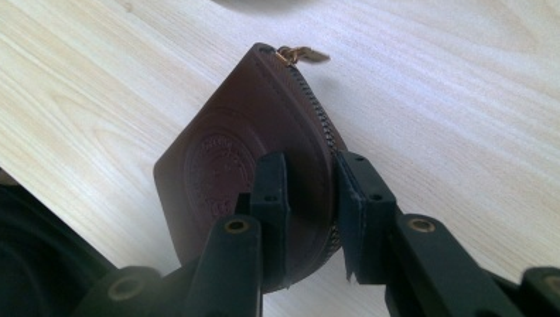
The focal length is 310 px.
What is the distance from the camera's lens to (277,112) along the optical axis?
0.11 m

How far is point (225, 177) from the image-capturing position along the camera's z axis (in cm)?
13.7

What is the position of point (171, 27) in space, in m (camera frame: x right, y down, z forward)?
(-0.065, -0.078, 0.184)

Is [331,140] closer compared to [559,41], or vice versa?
[331,140]

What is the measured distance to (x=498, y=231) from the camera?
152mm

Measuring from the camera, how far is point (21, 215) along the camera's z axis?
0.906ft

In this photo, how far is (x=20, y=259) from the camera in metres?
0.26

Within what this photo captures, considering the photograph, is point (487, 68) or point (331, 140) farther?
point (487, 68)

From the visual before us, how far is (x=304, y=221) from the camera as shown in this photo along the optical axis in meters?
0.11

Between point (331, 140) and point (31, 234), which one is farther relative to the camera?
point (31, 234)

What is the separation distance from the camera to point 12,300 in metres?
0.25

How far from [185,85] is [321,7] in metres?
0.09

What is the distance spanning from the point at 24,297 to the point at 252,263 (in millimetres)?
292

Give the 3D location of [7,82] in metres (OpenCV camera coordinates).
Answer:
(-0.195, -0.054, 0.220)

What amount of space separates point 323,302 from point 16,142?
24.1cm

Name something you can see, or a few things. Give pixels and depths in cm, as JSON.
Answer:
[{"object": "brown pouch", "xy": [249, 142], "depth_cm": 12.2}]

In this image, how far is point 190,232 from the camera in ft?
0.54

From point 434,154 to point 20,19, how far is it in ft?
0.92
